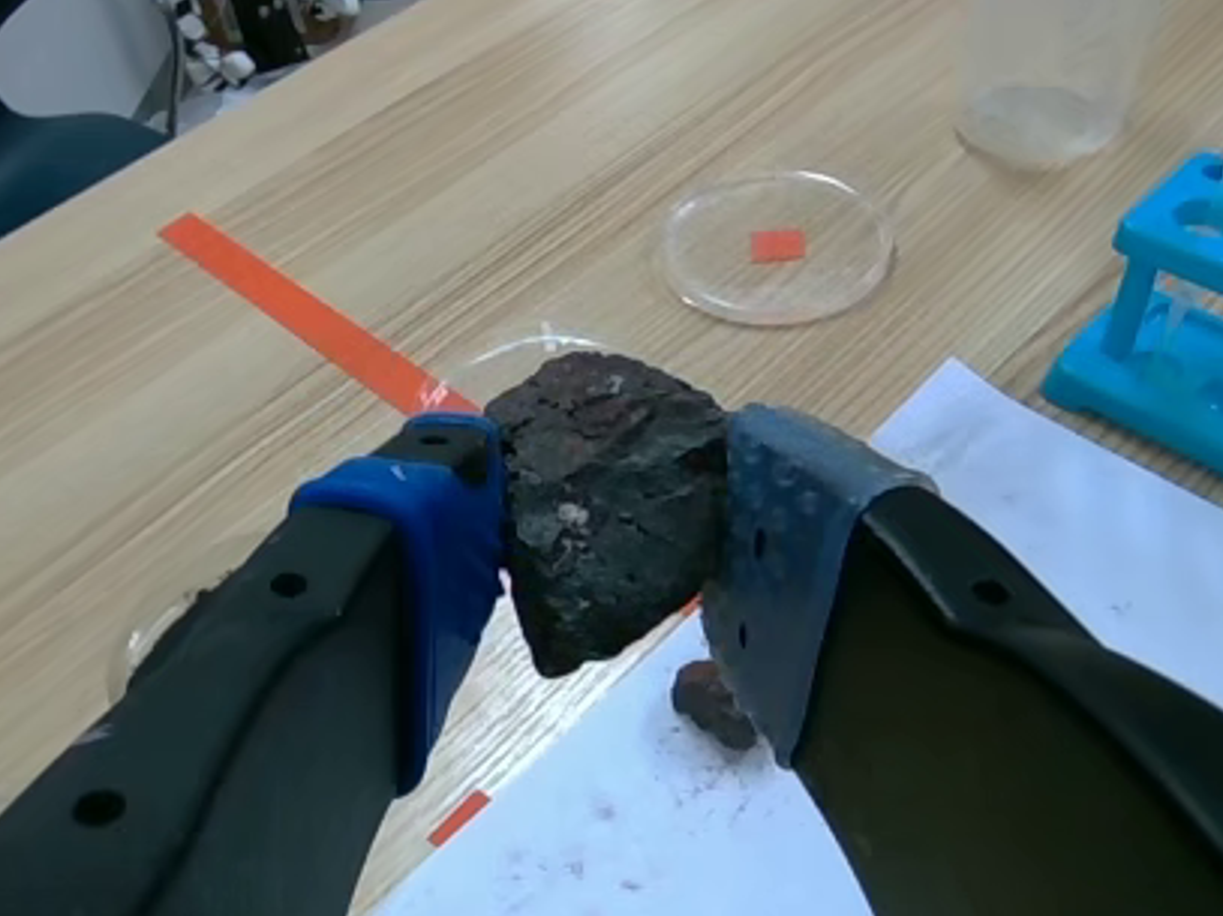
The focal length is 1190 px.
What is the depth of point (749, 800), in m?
0.316
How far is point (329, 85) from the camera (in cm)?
60.9
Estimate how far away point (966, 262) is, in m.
0.448
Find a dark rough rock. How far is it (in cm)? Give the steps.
Position in the image: (611, 445)
Edges: (599, 357), (636, 640)
Size in pixels = √((636 − 599)² + (640 − 357)²) = 285 px
Physical size ≈ 3.8 cm
Depth = focal length × physical size ÷ size in pixels = 1190 × 3.8 ÷ 285 = 15.9 cm
